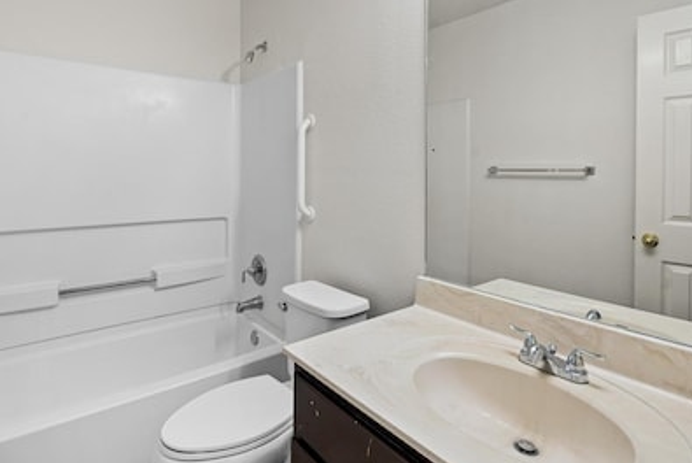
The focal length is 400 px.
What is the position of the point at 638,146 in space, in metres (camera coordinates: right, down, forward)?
(0.68, -0.21, 0.93)

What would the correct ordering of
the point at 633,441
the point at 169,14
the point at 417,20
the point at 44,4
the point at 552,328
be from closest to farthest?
1. the point at 633,441
2. the point at 552,328
3. the point at 417,20
4. the point at 44,4
5. the point at 169,14

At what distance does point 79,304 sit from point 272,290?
0.98 m

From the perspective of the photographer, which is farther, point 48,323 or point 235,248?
point 235,248

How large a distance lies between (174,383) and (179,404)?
0.09 metres

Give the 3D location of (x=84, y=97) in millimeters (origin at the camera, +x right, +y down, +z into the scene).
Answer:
(-1349, -703, 1942)

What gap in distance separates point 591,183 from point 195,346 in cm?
219

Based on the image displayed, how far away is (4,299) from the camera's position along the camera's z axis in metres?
1.88

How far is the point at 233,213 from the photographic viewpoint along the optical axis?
99.8 inches

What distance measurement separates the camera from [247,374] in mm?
1924

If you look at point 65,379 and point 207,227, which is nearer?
point 65,379

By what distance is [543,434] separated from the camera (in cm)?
96

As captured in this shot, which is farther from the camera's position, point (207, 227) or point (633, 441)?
point (207, 227)

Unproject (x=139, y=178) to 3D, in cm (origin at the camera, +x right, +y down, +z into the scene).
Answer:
(-115, -31, 216)

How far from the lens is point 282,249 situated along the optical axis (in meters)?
2.11

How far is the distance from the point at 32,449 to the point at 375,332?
1319 millimetres

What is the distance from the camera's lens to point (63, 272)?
202 cm

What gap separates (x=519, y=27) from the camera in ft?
3.58

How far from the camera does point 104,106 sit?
2000mm

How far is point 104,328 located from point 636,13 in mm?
2548

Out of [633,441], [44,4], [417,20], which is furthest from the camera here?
[44,4]

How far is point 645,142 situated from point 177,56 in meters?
2.31

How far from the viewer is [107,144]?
6.71 ft
